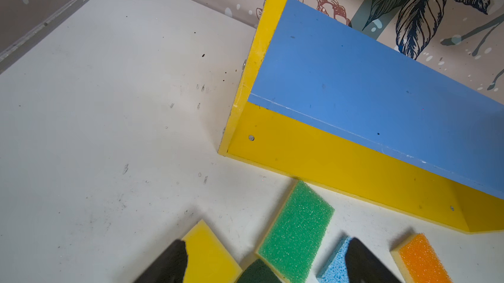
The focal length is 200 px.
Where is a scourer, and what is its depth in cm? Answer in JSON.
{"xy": [424, 273], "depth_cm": 30.7}
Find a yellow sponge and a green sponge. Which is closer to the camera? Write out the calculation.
Yellow sponge: at (213, 270), depth ~ 21.2 cm
Green sponge: at (288, 248), depth ~ 25.6 cm
Depths: 21.2 < 25.6
Closer to the camera: yellow sponge
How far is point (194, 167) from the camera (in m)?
0.284
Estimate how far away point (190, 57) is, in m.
0.374
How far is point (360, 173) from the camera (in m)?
0.366
